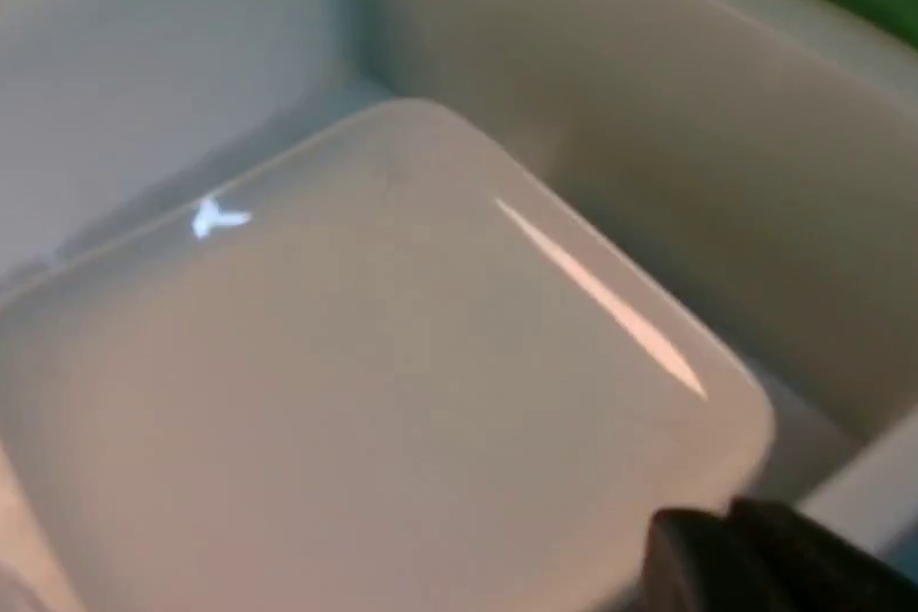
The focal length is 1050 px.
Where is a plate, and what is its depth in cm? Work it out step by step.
Location: (344, 404)
Opposite edges: (74, 582), (647, 278)
Size in pixels = sqrt((647 - 74)**2 + (582 - 278)**2) = 649 px
Actual size ~ 23.0 cm
Depth = focal length * actual size / size in pixels = 1050 * 23.0 / 649 = 37.2 cm
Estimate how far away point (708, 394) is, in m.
0.355
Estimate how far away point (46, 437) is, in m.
0.393
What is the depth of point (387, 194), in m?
0.444
